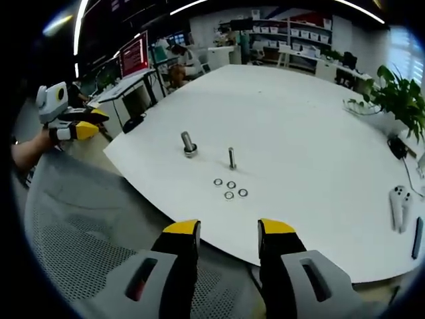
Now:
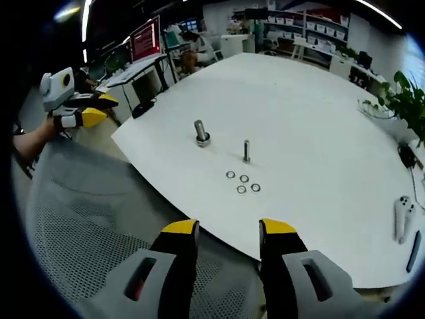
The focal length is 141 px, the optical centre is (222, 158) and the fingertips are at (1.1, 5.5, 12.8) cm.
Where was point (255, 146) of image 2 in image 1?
[241, 153]
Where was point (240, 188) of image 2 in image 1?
[228, 194]
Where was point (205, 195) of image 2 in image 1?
[194, 203]
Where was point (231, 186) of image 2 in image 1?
[219, 193]
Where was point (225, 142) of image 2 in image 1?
[212, 151]
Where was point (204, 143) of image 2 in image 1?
[191, 153]
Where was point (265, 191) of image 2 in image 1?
[253, 196]
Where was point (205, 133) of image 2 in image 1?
[192, 144]
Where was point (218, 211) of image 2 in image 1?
[207, 218]
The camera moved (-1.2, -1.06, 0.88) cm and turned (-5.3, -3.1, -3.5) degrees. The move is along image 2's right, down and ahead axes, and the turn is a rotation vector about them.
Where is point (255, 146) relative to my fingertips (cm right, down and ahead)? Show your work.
Same point in image 1: (241, 153)
Lens distortion: small
With the camera's turn undone = (241, 153) rotated by (5.3, 3.1, 3.5) degrees = (250, 141)
Parallax in x = 250 − 255 = -5 px, too small to triangulate
Depth ≈ 32.9 cm
Right of the camera ≈ 7.9 cm
Down from the camera ≈ -3.0 cm
From the fingertips = (right, down, depth) − fingertips = (7.9, -3.0, 32.9) − (1.1, 5.5, 12.8) = (6.8, -8.5, 20.1) cm
Would closing now pinch that exact spot? no
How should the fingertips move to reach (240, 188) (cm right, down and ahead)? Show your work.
Same point in image 1: (228, 194)
Lens distortion: small
With the camera's turn undone = (228, 194) rotated by (5.3, 3.1, 3.5) degrees = (234, 181)
Parallax in y = 181 − 188 = -7 px, too small to triangulate
Depth ≈ 27.1 cm
Right of the camera = (x − centre x) × depth / focal length = (240 − 222) × 27.1 / 141 = 3.5 cm
Down from the camera = (y − centre y) × depth / focal length = (188 − 158) × 27.1 / 141 = 5.8 cm
From the fingertips = (right, down, depth) − fingertips = (3.5, 5.8, 27.1) − (1.1, 5.5, 12.8) = (2.4, 0.3, 14.3) cm
Would closing now pinch that exact spot? no
